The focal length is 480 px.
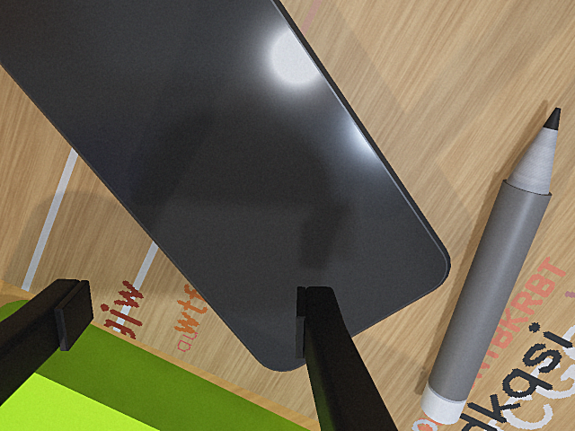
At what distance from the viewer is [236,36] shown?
13.6 centimetres

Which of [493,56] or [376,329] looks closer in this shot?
[493,56]

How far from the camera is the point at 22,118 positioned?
155 mm

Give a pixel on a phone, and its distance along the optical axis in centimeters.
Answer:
(229, 156), 14.7 centimeters

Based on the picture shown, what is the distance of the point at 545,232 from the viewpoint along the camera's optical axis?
0.160 m

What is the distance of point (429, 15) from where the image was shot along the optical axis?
139 mm

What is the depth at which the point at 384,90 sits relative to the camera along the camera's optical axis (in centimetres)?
14.7

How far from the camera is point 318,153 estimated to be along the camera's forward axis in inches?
5.74

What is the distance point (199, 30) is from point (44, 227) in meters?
0.088

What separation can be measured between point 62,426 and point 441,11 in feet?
0.675

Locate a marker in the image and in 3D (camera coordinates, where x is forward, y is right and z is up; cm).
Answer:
(491, 277), at (15.1, 6.4, -1.9)

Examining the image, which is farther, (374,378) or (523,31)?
(374,378)

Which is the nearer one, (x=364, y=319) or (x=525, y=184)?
(x=525, y=184)

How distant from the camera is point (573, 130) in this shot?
0.486ft

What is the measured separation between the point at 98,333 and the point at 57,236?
0.040 m

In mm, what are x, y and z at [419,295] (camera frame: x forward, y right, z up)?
(161, 44, -27)

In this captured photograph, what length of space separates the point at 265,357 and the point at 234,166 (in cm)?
7.0

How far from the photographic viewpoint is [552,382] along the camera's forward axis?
180 millimetres

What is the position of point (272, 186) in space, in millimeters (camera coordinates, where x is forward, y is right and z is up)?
(150, -5, 9)
